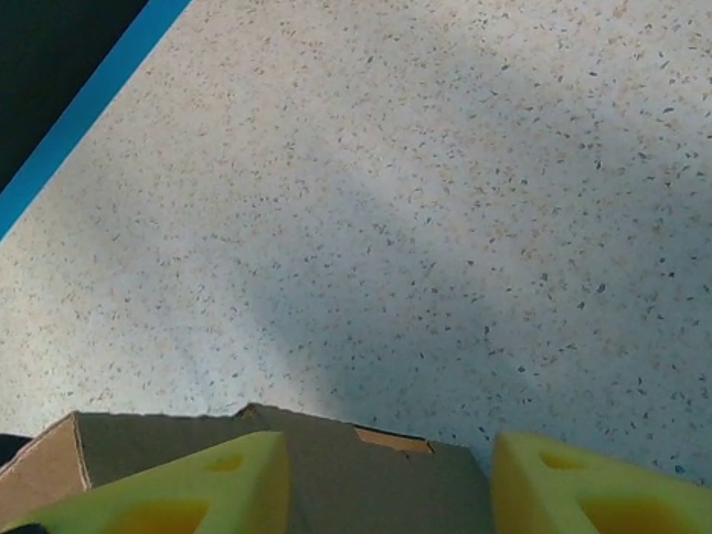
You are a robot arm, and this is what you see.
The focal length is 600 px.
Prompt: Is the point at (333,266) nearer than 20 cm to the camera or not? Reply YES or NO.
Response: NO

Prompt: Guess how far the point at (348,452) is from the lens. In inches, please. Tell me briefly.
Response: Relative to the camera, the point at (348,452) sits at a depth of 6.8 in.

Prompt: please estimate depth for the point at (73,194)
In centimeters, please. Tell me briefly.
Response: In this image, the depth of the point at (73,194) is roughly 51.9 cm.

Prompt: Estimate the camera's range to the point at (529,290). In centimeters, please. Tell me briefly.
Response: The camera is separated from the point at (529,290) by 28.5 cm.

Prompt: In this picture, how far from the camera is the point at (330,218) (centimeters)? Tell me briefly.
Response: In camera coordinates, the point at (330,218) has a depth of 36.2 cm.

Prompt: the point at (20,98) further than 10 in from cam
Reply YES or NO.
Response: YES

